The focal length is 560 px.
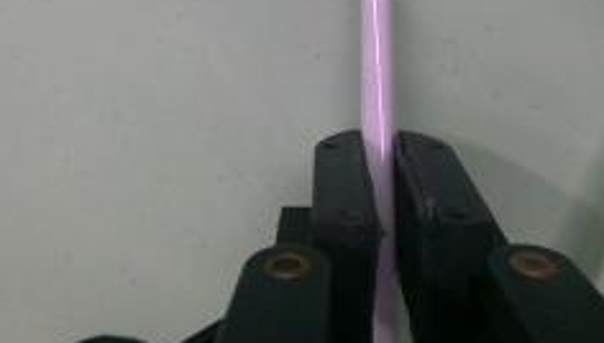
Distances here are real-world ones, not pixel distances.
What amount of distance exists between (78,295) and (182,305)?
24mm

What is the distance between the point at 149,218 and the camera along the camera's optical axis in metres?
0.121

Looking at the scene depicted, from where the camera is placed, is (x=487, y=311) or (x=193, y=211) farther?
(x=193, y=211)

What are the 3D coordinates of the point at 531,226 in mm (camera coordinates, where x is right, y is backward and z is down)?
(44, -105, 10)

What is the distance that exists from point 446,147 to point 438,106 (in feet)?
0.083

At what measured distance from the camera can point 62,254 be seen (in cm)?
12.5

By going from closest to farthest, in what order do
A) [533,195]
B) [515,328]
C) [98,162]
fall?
[515,328]
[533,195]
[98,162]

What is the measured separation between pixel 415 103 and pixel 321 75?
0.021 meters

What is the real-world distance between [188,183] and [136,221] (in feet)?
0.046

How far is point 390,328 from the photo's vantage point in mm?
87

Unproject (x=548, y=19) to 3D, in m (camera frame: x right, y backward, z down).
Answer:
(0.050, -0.109, -0.031)

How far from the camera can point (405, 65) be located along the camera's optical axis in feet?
0.368

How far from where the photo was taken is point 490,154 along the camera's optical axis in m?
0.108

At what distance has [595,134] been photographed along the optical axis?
0.343ft

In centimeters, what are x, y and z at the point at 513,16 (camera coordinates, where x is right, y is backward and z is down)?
(4.3, -11.0, -3.2)

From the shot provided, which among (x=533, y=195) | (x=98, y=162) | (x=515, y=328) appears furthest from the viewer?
(x=98, y=162)

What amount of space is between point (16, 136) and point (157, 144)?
0.114ft

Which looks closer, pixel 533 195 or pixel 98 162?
pixel 533 195

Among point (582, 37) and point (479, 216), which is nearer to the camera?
point (479, 216)

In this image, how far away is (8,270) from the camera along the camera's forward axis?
0.127 meters

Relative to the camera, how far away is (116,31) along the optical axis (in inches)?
5.06

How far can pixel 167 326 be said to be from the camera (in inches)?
4.63
